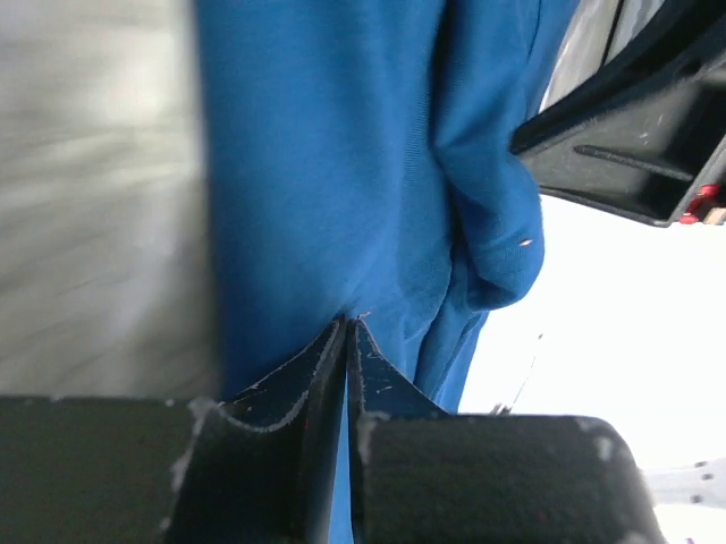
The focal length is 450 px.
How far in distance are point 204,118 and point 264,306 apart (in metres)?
0.047

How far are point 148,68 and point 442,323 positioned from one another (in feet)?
0.536

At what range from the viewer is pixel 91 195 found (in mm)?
72

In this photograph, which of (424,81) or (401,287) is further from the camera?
(401,287)

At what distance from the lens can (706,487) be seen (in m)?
0.396

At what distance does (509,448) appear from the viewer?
0.104 feet

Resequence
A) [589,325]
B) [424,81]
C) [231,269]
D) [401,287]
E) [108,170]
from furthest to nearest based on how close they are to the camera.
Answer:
[589,325] → [401,287] → [424,81] → [231,269] → [108,170]

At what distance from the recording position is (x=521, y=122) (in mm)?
208

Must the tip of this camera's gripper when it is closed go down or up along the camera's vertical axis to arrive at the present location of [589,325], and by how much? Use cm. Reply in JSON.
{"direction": "down", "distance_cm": 6.8}

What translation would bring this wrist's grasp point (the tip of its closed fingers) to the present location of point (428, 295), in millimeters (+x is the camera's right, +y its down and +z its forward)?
(34, -9, 37)

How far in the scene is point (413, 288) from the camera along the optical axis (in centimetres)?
18.0

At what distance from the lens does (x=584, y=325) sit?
2.451 ft

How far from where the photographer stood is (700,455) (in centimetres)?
71.5

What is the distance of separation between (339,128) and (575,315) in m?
0.742

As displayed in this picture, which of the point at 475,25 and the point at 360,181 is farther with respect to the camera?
the point at 475,25

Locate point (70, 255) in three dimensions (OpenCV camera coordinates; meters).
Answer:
(-0.048, -0.003, 0.072)

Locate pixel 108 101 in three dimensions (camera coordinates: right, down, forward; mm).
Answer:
(-40, -27, 69)

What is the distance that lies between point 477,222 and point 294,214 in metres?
0.099

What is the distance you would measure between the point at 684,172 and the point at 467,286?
101 millimetres

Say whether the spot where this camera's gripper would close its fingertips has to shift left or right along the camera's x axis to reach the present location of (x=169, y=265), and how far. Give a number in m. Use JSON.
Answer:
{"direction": "left", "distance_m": 0.033}

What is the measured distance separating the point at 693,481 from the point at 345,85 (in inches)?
19.22

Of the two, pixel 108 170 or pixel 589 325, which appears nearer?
pixel 108 170

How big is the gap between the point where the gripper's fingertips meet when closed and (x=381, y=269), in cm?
2.5

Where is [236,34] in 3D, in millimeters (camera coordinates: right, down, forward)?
(-23, -45, 82)

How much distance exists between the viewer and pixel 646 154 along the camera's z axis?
18.9 centimetres

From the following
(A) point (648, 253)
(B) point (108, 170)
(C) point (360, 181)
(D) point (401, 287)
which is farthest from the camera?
(A) point (648, 253)

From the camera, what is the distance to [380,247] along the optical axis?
0.483 ft
